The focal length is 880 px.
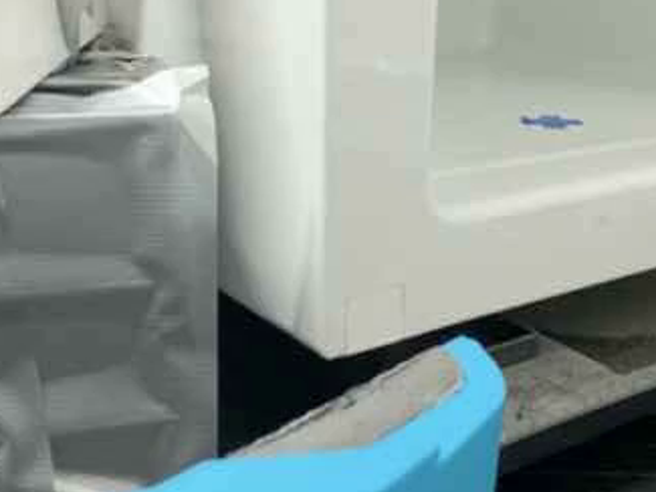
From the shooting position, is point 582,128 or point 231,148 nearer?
point 231,148

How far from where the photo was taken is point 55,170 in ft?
0.622

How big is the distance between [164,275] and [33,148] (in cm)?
4.0

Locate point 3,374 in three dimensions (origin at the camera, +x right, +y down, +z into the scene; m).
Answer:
(-0.074, 0.029, 0.203)

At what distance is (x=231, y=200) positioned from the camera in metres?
0.248

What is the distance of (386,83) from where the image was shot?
21.2 cm

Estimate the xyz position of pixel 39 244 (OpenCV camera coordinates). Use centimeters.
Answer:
(-6.3, 0.0, 19.5)

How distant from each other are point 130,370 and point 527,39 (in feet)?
1.348

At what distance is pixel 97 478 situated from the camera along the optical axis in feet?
0.712

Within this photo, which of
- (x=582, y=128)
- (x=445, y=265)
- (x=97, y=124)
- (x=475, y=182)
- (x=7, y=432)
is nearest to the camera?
(x=97, y=124)

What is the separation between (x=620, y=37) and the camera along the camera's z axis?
1.604 ft

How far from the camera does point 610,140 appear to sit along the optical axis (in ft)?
1.070

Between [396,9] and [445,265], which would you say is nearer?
[396,9]

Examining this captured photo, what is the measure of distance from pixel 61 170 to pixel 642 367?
0.556 feet

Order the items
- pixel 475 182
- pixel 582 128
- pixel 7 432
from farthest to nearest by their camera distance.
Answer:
pixel 582 128 > pixel 475 182 > pixel 7 432

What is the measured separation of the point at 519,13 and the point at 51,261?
424 millimetres

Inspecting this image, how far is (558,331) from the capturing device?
0.957 ft

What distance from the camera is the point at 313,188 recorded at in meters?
0.215

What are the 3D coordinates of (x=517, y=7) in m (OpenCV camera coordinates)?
(0.119, -0.150, 0.550)

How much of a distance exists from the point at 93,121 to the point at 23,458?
8.3 centimetres

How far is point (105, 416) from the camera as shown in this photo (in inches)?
8.34

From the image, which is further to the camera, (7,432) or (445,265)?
(445,265)

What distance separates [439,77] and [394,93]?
282mm
